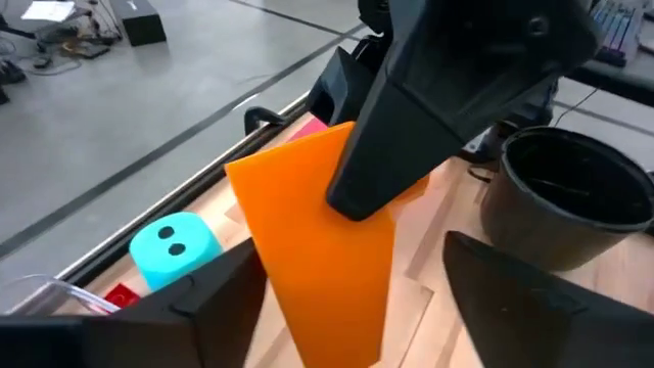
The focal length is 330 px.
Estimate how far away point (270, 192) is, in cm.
8.6
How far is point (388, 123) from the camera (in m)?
0.083
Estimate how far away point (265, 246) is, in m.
0.087
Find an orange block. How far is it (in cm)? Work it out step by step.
Location: (325, 254)
Opposite edges: (268, 276), (393, 228)
Size in the image = √((393 - 268)² + (276 - 228)²) = 134 px
Real size ≈ 3.6 cm
Distance = focal length · real size / size in the image = 330 · 3.6 / 134 = 8.9 cm
